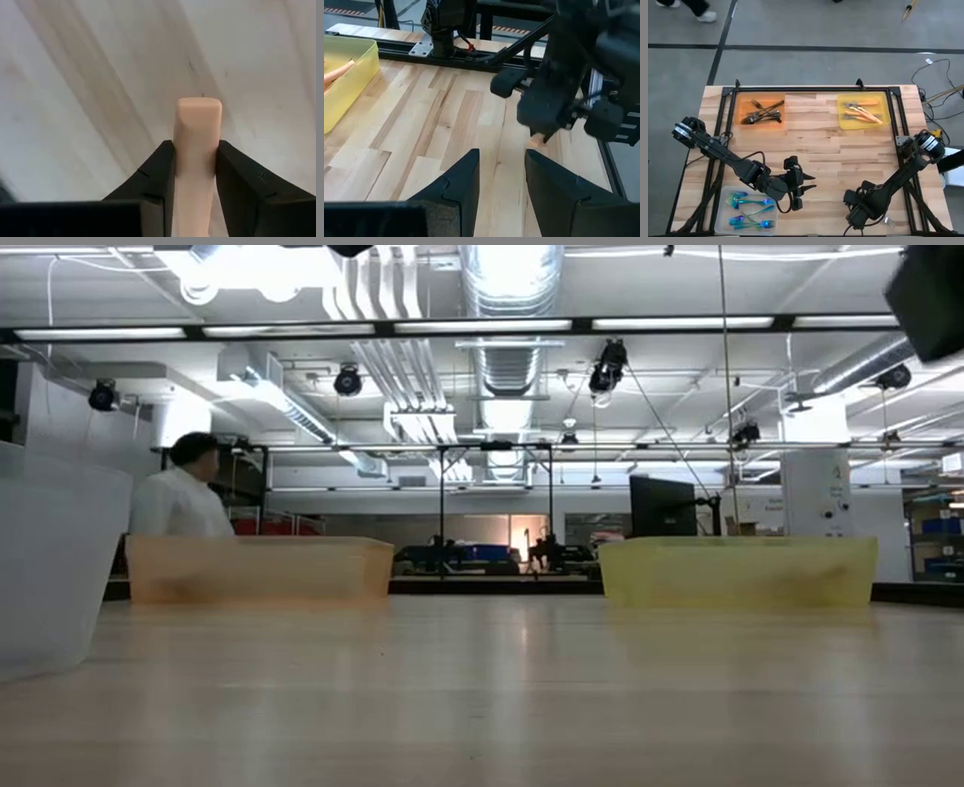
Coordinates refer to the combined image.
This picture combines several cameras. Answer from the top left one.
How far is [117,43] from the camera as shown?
0.12 metres

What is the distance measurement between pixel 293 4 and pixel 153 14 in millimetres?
65

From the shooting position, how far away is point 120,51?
116 millimetres

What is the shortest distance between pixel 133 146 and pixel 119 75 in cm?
4.0

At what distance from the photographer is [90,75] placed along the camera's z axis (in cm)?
12.2

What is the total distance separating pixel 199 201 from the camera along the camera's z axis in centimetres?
10.6

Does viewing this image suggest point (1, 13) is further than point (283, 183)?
Yes

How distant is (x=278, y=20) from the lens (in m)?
0.10

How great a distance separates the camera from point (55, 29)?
116 mm

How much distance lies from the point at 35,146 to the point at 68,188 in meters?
0.03

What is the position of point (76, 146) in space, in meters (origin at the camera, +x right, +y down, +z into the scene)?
(-0.045, 0.016, 0.136)

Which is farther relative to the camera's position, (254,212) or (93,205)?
(254,212)

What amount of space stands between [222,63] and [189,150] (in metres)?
0.05

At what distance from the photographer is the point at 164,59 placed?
4.55 inches

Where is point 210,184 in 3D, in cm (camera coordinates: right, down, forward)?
(2.3, 2.9, 10.3)

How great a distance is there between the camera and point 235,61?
4.42 inches

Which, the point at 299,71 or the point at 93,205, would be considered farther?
the point at 299,71
